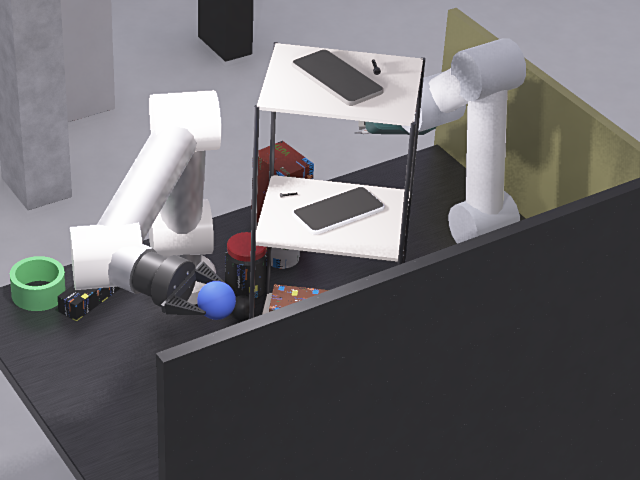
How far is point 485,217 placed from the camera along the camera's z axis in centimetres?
281.5

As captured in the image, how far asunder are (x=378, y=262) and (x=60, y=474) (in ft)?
3.523

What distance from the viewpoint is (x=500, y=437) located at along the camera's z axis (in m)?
2.512

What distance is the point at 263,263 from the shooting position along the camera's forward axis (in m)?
2.812

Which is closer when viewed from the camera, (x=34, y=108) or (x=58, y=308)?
(x=58, y=308)

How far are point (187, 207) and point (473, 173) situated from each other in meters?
0.503

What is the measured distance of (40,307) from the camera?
9.174 ft

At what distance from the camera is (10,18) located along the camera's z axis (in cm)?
405.0

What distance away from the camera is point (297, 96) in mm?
2428

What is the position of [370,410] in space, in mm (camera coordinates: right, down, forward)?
(72, 244, 2288)

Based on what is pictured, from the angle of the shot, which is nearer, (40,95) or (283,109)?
(283,109)

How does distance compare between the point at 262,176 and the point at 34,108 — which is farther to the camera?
the point at 34,108

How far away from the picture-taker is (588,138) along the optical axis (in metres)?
2.846

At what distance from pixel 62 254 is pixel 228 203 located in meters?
0.501

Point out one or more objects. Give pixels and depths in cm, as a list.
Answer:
- ball (242, 307): 277.8 cm

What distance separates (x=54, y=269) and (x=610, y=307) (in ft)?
3.245

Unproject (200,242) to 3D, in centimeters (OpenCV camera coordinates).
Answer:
(-20.6, 0.4, 276.4)

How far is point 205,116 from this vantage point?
254.0 centimetres
